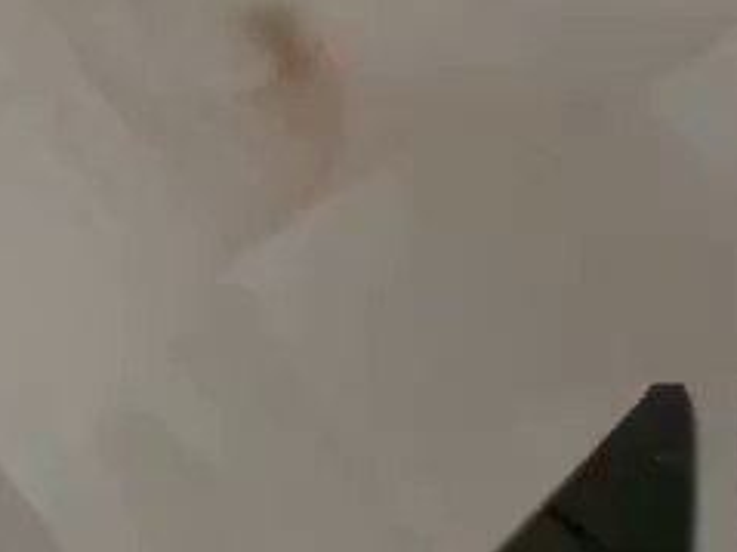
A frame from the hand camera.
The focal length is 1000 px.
Operator: How much distance separates the camera from the point at (x=479, y=16)? Reply in plain English.
Robot: It's about 13.9 cm away.
Operator: Please tell me the depth of the point at (x=349, y=235) as seen from the camera. Reply in plain English.
Robot: It's 14.9 cm away.
Operator: How far is the point at (x=115, y=306) from where the picture was taken? Reply in plain English.
Robot: Looks like 15.8 cm.
Operator: What distance separates the point at (x=143, y=322) from the camera? Reply in plain English.
Robot: About 15.8 cm.
Operator: Depth to the point at (x=519, y=44), please. Reply in plain English.
Robot: 13.9 cm.
Operator: Estimate how far from the lens the point at (x=408, y=260) is. Reply in plain English.
Robot: 14.8 cm, roughly.
Operator: How distant is the point at (x=349, y=235) from the point at (x=408, y=260)? Reply in plain English.
Robot: Estimated: 0.9 cm.
Operator: Quick check: how far is the point at (x=115, y=306) from the point at (x=519, y=44)? Reply in plain English.
Robot: It's about 7.0 cm.
